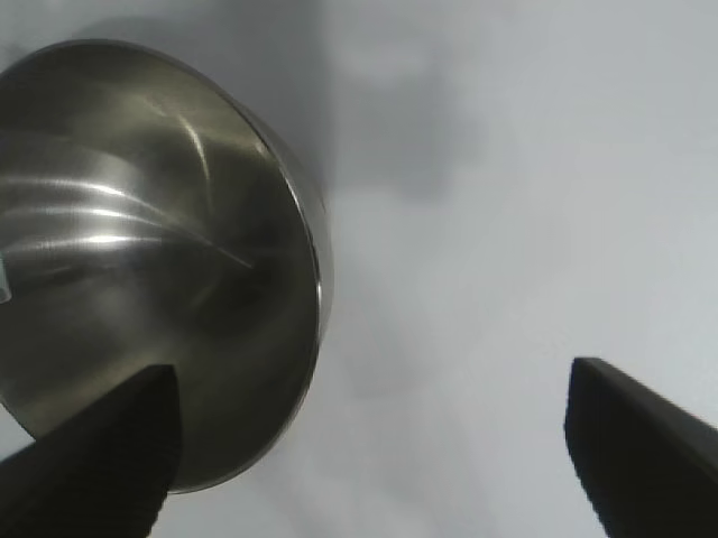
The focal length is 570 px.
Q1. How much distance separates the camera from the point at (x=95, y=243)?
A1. 31.4 cm

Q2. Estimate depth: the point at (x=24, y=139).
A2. 26.6 cm

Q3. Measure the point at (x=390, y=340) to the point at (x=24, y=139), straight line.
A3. 19.8 cm

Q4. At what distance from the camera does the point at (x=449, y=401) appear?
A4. 29.4 cm

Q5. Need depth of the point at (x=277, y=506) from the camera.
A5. 32.9 cm

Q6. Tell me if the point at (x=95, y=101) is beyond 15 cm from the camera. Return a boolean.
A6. True

